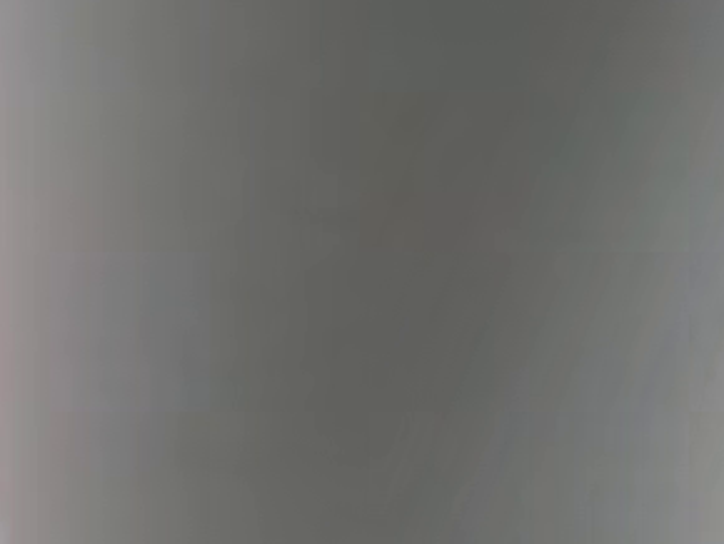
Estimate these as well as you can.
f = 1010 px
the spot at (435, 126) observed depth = 4.3 centimetres
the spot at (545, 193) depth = 4.6 centimetres
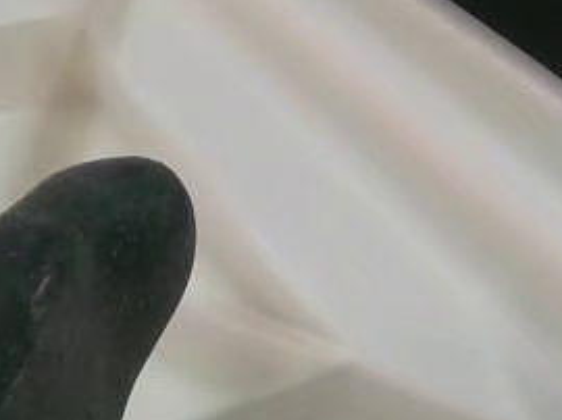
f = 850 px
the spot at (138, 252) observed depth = 8.9 centimetres
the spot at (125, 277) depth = 8.6 centimetres
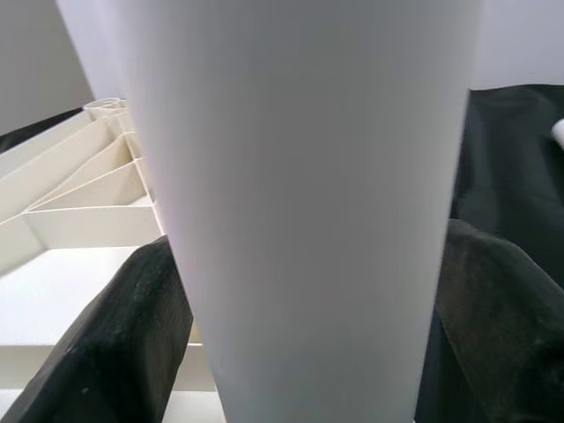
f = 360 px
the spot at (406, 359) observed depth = 6.2 centimetres
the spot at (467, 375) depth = 6.9 centimetres
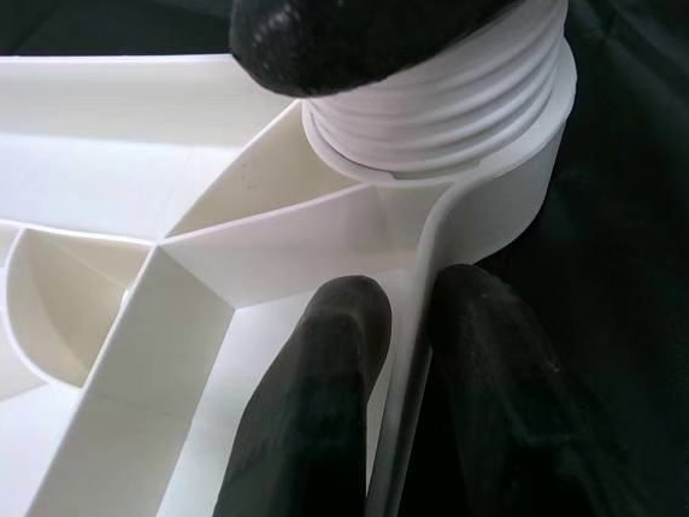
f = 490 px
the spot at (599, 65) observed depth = 16.5 centimetres
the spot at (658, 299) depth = 11.6 centimetres
